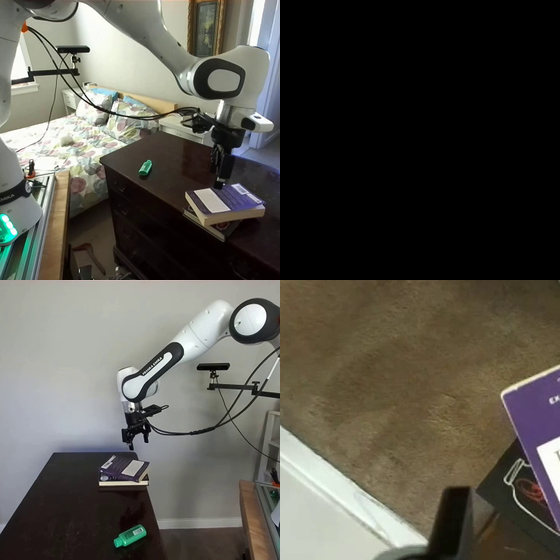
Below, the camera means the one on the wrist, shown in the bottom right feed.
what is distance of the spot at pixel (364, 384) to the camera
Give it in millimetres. Approximately 1236 millimetres.
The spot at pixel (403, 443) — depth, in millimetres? Approximately 1227 millimetres.
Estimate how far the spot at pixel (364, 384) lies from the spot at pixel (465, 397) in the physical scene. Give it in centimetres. Approximately 21.0 centimetres.
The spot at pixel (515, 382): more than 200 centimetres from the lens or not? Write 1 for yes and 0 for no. 0
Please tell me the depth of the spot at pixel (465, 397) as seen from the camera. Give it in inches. Approximately 45.9 inches.
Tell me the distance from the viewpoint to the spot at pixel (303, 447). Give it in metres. Approximately 1.296 metres.
